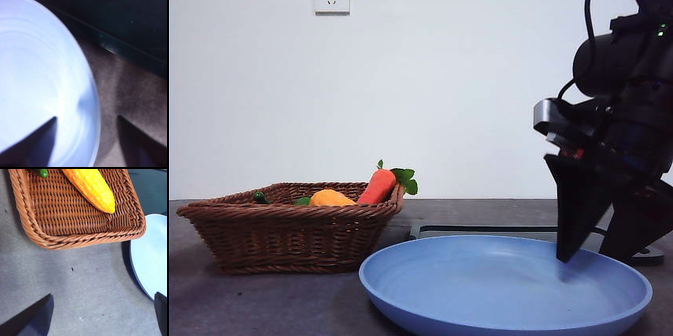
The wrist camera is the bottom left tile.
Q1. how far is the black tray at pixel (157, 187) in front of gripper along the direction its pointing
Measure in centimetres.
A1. 41.3 centimetres.

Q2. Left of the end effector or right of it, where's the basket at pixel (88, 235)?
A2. Left!

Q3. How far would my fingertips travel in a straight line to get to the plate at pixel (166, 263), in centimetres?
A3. 32.1 centimetres in a straight line.

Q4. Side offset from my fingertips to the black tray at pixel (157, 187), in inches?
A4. About 5.2 inches to the right, I think.

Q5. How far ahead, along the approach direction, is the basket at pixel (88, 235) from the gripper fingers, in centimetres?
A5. 14.6 centimetres or so.

